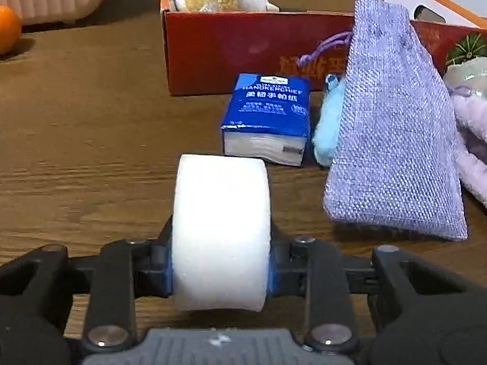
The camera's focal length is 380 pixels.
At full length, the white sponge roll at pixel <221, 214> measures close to 0.050 m.
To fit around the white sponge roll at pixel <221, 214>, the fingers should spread 0.029 m.
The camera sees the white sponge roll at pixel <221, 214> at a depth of 0.113 m.
